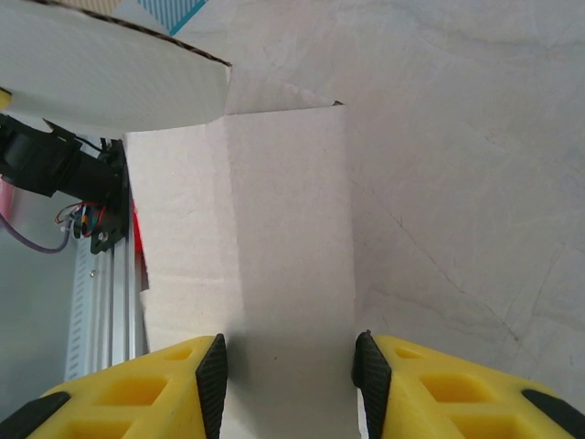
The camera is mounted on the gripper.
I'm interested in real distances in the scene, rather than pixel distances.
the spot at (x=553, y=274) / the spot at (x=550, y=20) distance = 177 mm
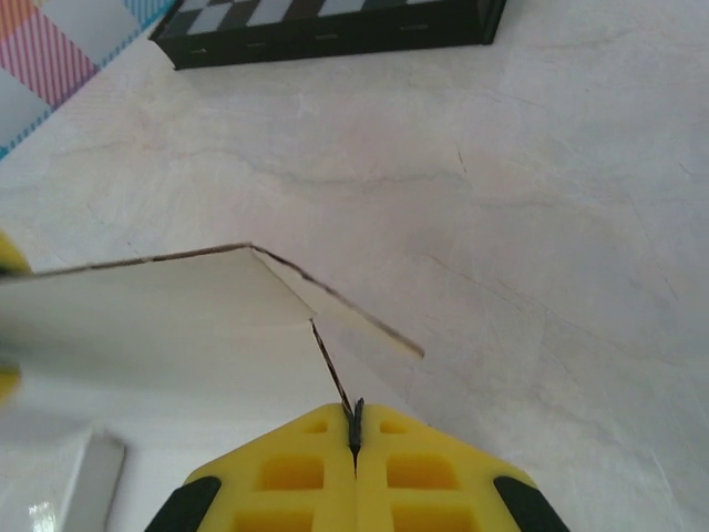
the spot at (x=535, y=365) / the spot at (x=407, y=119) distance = 198 mm
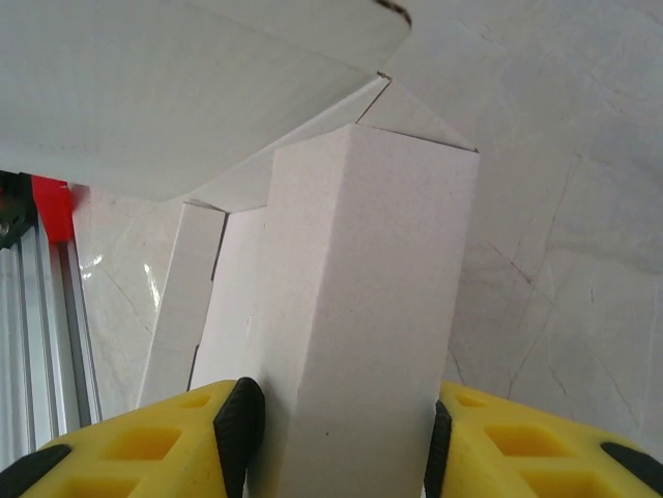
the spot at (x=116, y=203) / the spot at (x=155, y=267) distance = 82 mm
